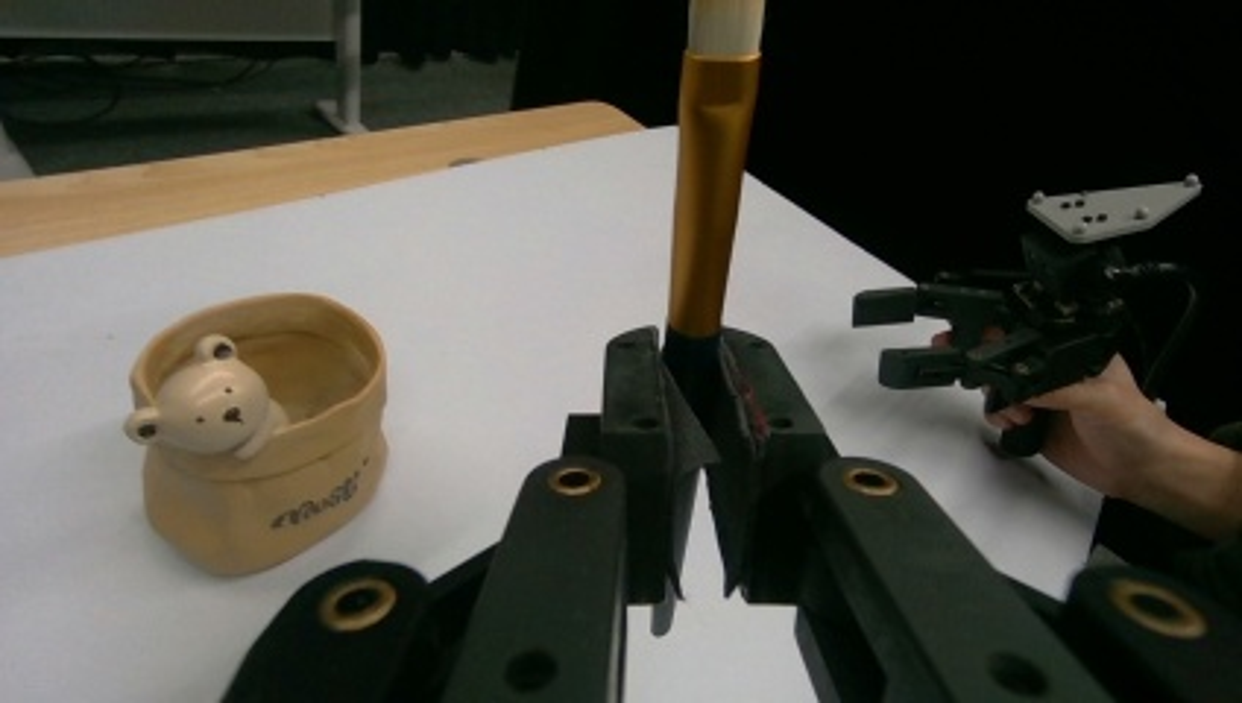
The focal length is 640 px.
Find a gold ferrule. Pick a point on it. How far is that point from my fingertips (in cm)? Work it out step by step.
Where the fingertips would meet: pixel (676, 394), depth ≈ 11.4 cm
Gold ferrule: pixel (719, 80), depth ≈ 7.6 cm
Forward = object depth - fingertip depth = 7.6 - 11.4 = -3.8 cm
Right of the fingertips ≈ 0.2 cm
Down from the fingertips ≈ -4.0 cm
Total distance = √(forward² + right² + down²) = √((-3.8)² + 0.2² + (-4.0)²) = 5.5 cm
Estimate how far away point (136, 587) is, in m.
0.226
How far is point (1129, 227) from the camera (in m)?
0.318
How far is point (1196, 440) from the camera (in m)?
0.355
